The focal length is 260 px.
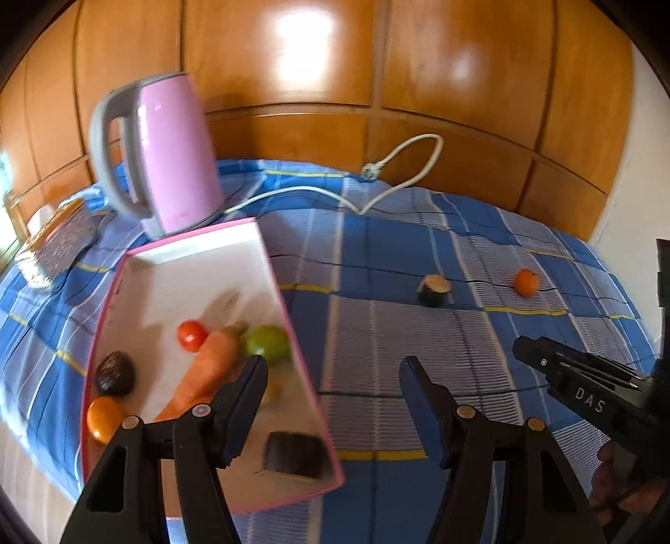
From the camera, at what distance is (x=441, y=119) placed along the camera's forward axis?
384 millimetres

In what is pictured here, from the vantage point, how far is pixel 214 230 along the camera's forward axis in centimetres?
28.9

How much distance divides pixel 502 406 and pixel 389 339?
0.126 metres

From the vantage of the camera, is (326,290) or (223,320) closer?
(223,320)

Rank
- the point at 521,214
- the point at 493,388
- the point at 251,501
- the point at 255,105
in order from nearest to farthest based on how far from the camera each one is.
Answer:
the point at 251,501 < the point at 493,388 < the point at 255,105 < the point at 521,214

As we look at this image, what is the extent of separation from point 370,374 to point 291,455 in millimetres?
98

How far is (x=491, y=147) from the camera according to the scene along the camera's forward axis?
403 mm

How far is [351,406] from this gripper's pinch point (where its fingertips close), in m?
0.069

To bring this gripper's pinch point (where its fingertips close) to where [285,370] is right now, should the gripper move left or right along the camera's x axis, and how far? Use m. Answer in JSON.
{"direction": "left", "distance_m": 0.036}

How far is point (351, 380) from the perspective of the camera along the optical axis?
0.193 m

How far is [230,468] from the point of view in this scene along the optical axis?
13.3cm

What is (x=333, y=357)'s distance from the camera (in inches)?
8.14

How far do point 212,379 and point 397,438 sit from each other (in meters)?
0.139

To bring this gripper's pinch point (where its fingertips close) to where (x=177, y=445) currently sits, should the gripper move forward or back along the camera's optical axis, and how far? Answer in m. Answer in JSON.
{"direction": "back", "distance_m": 0.077}

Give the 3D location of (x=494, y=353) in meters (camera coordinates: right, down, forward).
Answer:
(0.163, 0.062, 0.217)

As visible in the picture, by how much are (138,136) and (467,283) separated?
1.494 ft

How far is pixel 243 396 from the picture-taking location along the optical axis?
83 millimetres

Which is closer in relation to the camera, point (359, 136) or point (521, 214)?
point (359, 136)

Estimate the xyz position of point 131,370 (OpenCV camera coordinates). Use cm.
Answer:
(-17.0, 6.6, 16.1)

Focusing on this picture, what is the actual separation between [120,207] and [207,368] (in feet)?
0.788

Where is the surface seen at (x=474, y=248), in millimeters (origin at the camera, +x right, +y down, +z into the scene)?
(220, -67, 352)

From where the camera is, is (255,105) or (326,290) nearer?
(326,290)

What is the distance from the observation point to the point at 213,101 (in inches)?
14.29

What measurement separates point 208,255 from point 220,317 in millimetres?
106

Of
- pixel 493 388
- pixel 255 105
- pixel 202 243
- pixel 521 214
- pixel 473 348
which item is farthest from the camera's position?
pixel 521 214

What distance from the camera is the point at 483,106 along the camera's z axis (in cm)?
34.3

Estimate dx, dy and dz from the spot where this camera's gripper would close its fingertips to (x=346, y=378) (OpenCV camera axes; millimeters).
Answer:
(11, 33, 63)
